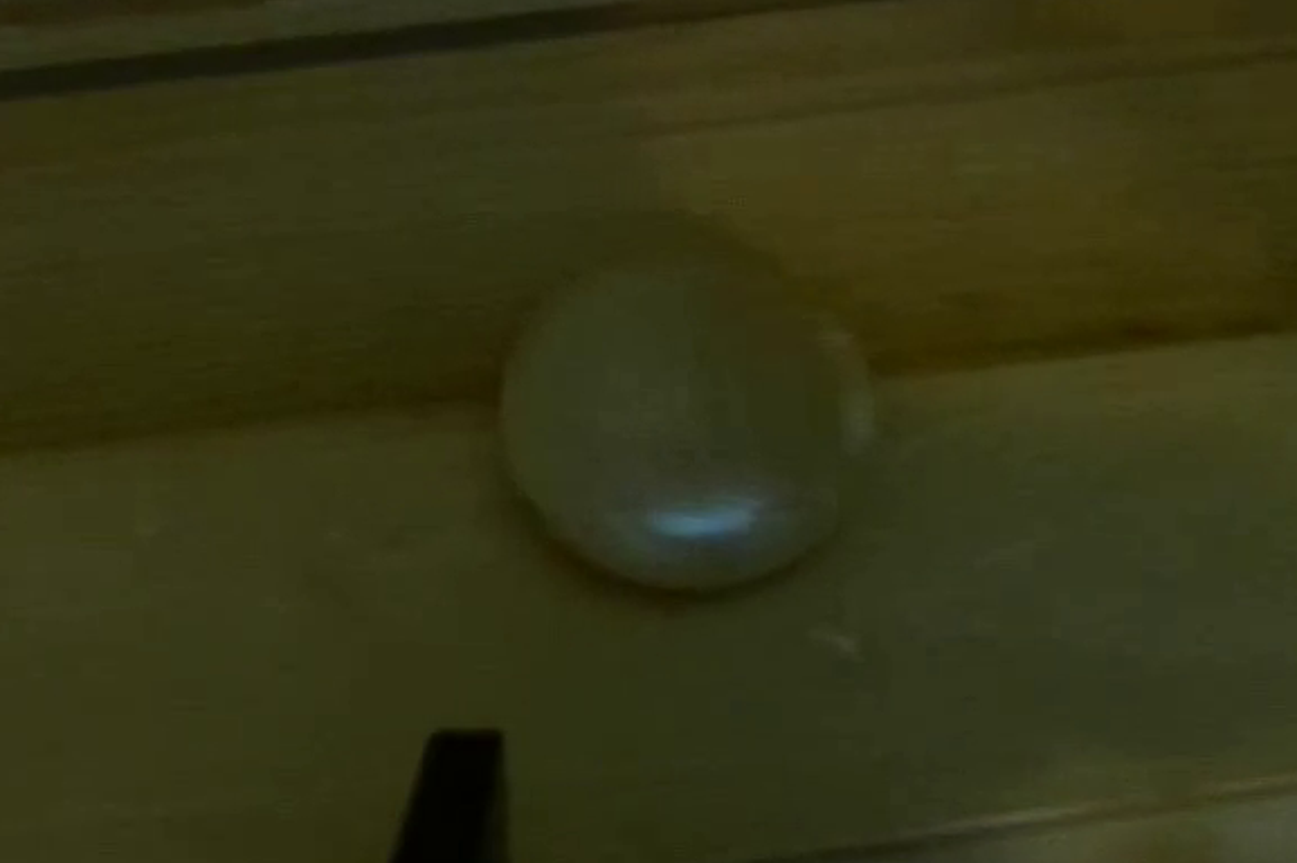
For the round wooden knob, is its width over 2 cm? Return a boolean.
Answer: True
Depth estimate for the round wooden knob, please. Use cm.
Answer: Around 19.1 cm.
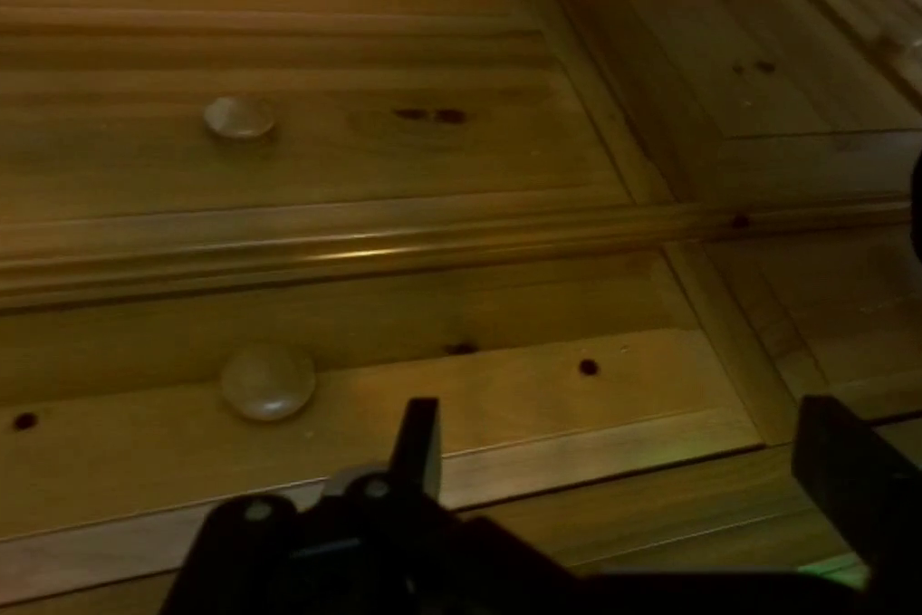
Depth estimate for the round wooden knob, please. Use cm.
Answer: Around 32.2 cm.
